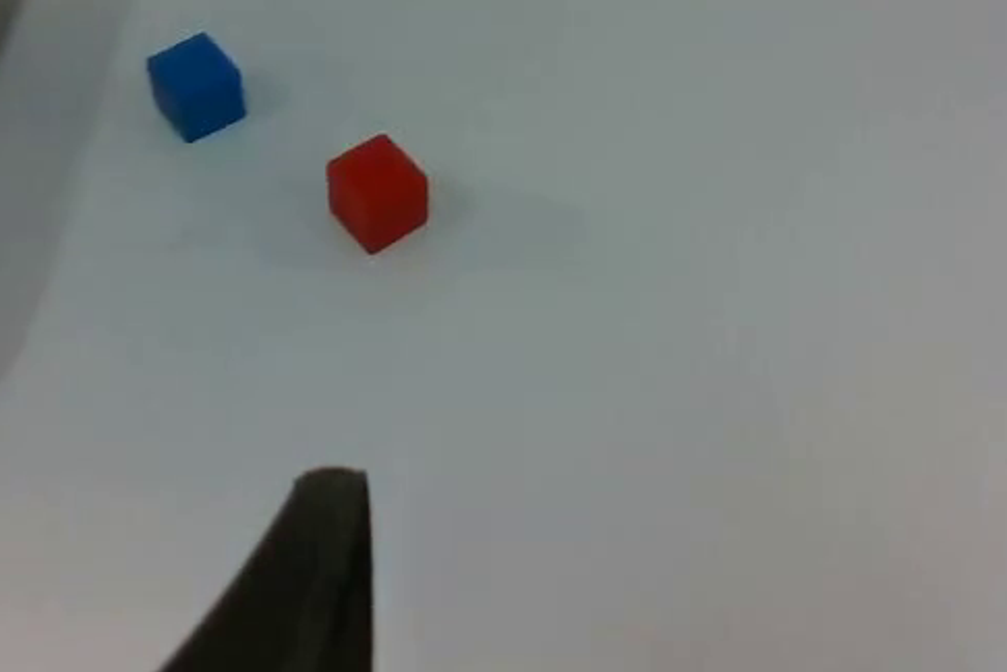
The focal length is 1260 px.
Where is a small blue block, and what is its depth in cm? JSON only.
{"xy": [191, 73], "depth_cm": 51.8}
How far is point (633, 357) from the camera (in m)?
0.454
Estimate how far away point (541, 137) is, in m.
0.526
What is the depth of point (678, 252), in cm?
48.4
